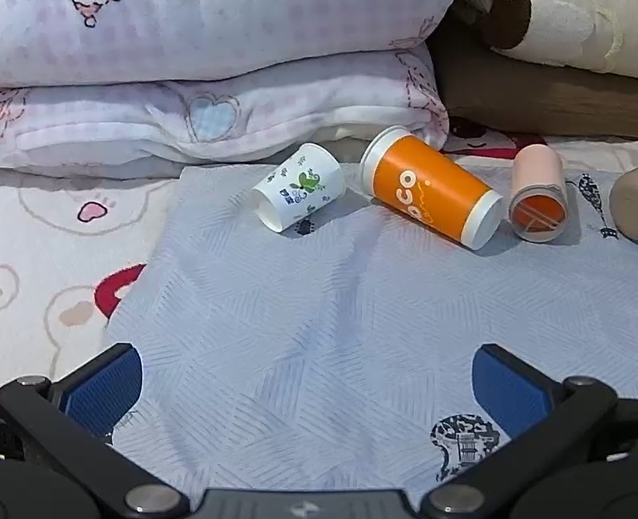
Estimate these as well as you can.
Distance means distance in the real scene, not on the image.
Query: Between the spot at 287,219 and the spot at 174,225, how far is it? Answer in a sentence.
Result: distance from the spot at 174,225 to the spot at 287,219 is roughly 12.8 centimetres
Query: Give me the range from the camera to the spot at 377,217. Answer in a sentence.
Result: The spot at 377,217 lies at roughly 53.9 centimetres from the camera.
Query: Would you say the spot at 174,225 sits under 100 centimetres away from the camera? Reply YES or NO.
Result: YES
